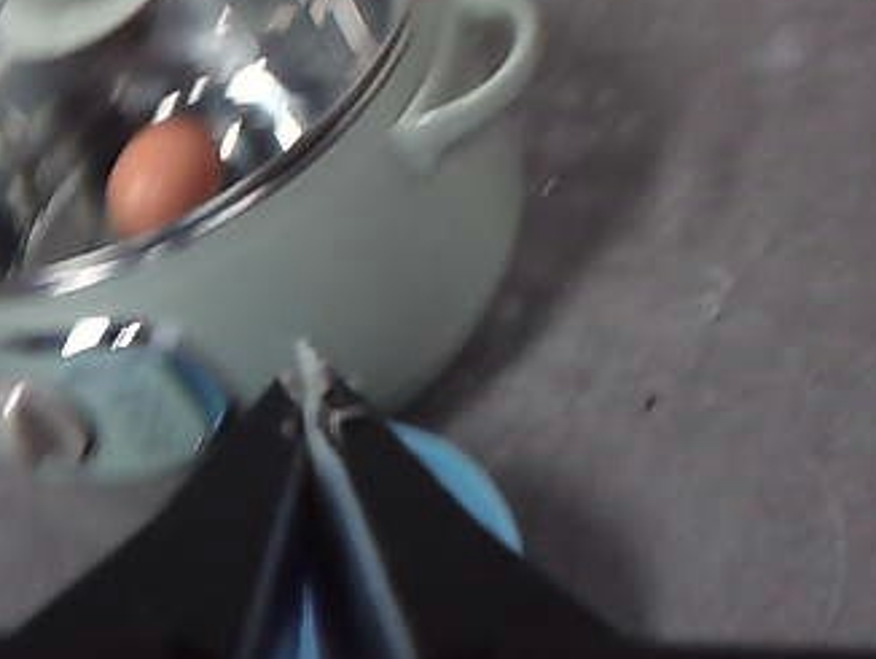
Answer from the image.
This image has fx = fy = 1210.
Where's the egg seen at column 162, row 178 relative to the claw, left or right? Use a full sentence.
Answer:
Compared with the jaws, the egg seen at column 162, row 178 is off to the left.
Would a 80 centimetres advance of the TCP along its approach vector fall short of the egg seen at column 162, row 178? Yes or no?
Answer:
no
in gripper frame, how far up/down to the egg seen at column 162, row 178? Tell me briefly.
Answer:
Move 10.2 centimetres down.
